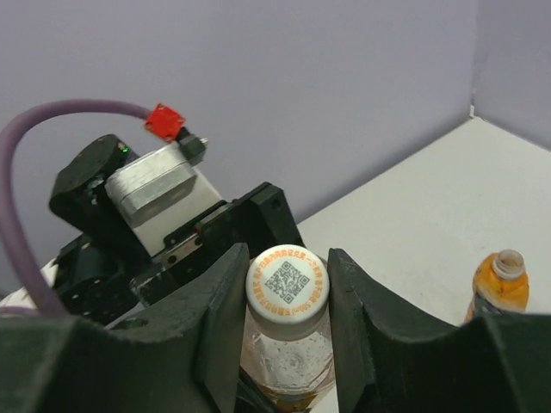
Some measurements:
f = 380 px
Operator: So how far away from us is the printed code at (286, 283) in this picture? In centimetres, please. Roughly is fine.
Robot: 12
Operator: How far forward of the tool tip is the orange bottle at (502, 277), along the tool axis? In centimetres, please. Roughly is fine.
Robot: 13
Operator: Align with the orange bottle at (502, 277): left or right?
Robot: right
